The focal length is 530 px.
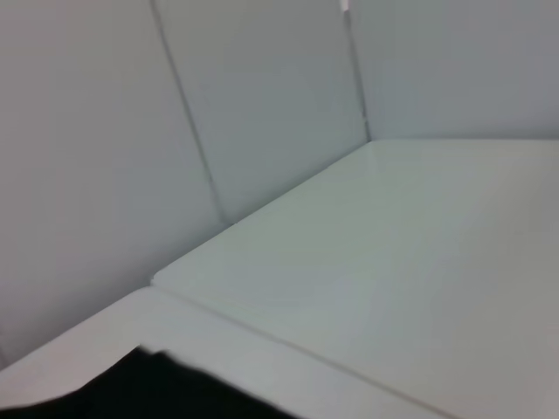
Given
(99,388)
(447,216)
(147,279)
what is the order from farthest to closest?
(147,279), (447,216), (99,388)

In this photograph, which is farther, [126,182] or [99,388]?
[126,182]

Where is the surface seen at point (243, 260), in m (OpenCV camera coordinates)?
(-0.065, 0.078, 0.823)

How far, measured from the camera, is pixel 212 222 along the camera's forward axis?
971mm

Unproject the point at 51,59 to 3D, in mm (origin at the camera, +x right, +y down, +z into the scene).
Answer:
(-326, -212, 749)

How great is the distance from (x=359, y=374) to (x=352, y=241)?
284mm

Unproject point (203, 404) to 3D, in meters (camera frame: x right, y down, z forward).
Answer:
(-0.082, 0.195, 0.535)

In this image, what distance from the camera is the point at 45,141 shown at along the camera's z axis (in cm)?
76.7

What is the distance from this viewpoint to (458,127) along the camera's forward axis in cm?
100.9

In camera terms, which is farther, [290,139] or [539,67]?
[290,139]

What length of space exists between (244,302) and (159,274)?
0.22 meters

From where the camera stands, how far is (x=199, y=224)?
95.4cm

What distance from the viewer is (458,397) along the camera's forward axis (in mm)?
459

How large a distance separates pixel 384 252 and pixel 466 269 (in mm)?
120

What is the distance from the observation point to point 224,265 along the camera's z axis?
826 mm

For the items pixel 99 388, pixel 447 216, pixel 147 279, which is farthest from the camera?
pixel 147 279

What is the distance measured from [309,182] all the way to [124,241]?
1.241ft

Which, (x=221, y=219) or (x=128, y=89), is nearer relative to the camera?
(x=128, y=89)

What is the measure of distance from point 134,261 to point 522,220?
0.60 m

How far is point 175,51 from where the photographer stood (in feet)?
2.81

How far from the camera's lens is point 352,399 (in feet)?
1.61

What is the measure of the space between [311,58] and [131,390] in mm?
694

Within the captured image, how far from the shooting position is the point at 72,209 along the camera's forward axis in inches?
31.89
